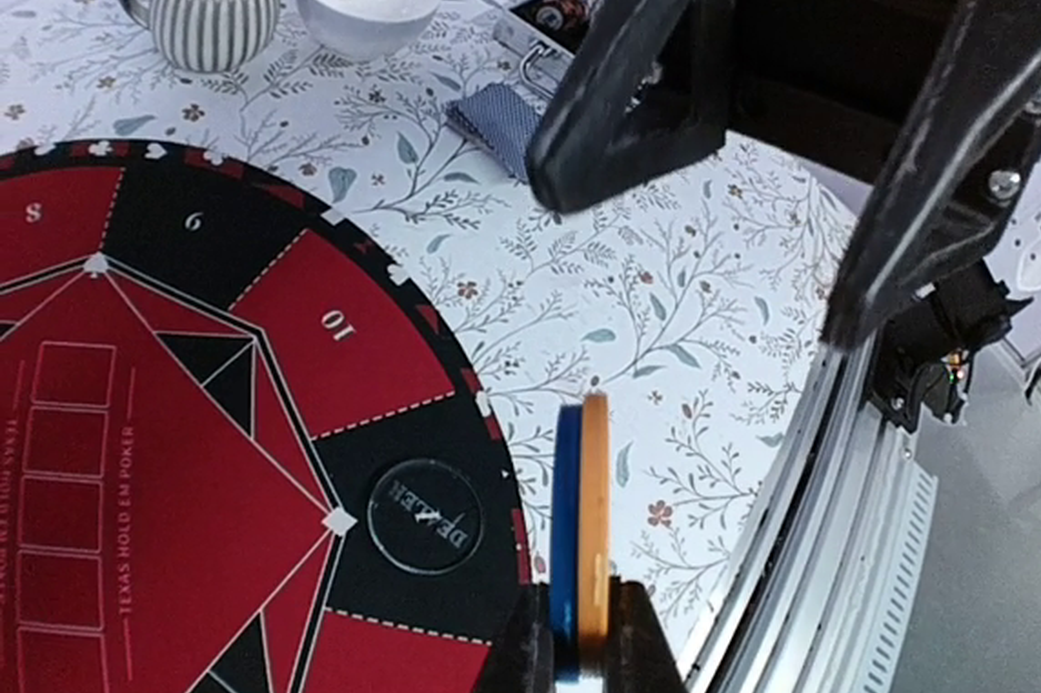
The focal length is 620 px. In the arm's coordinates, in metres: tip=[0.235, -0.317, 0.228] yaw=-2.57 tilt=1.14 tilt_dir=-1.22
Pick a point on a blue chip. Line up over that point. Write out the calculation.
Blue chip: at (568, 442)
Going straight down, the gripper lands at: (381, 651)
Offset right in the picture ≈ -0.011 m, ignoring height (the point only appears right of the landing spot because of the viewpoint)
Offset up in the picture ≈ 0.021 m
Picture right, in the arm's axes = (cos(yaw), sin(yaw)) = (cos(-2.57), sin(-2.57)) = (-0.841, -0.541)
Picture up, in the arm's axes = (-sin(yaw), cos(yaw)) = (0.541, -0.841)
Move = offset right × picture right + offset up × picture up = -0.011 × (-0.841, -0.541) + 0.021 × (0.541, -0.841) = (0.021, -0.012) m
Goal = tip + move = (0.235, -0.317) + (0.021, -0.012) = (0.256, -0.329) m
Distance to move = √(0.021² + (-0.012)²) = 0.024 m
Lined up already (within 0.02 m)? 0.024 ≥ 0.02, so no
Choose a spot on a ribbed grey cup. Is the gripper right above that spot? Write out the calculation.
Ribbed grey cup: at (212, 11)
Going straight down, the gripper lands at: (381, 651)
Offset right in the picture ≈ -0.200 m
Offset up in the picture ≈ 0.338 m
Picture right, in the arm's axes = (cos(yaw), sin(yaw)) = (cos(-2.57), sin(-2.57)) = (-0.841, -0.541)
Picture up, in the arm's axes = (-sin(yaw), cos(yaw)) = (0.541, -0.841)
Move = offset right × picture right + offset up × picture up = -0.200 × (-0.841, -0.541) + 0.338 × (0.541, -0.841) = (0.351, -0.176) m
Goal = tip + move = (0.235, -0.317) + (0.351, -0.176) = (0.586, -0.493) m
Distance to move = √(0.351² + (-0.176)²) = 0.393 m
Lined up (within 0.02 m)? 0.393 ≥ 0.02, so no
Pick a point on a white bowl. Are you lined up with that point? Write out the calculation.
White bowl: at (370, 19)
Going straight down, the gripper lands at: (381, 651)
Offset right in the picture ≈ -0.094 m
Offset up in the picture ≈ 0.378 m
Picture right, in the arm's axes = (cos(yaw), sin(yaw)) = (cos(-2.57), sin(-2.57)) = (-0.841, -0.541)
Picture up, in the arm's axes = (-sin(yaw), cos(yaw)) = (0.541, -0.841)
Move = offset right × picture right + offset up × picture up = -0.094 × (-0.841, -0.541) + 0.378 × (0.541, -0.841) = (0.284, -0.267) m
Goal = tip + move = (0.235, -0.317) + (0.284, -0.267) = (0.519, -0.584) m
Distance to move = √(0.284² + (-0.267)²) = 0.390 m
Lined up (within 0.02 m)? 0.390 ≥ 0.02, so no
